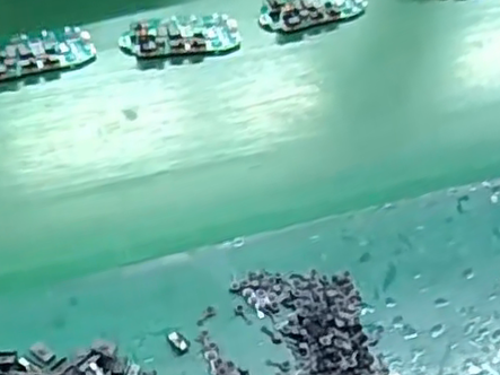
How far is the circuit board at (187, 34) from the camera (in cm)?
59.3
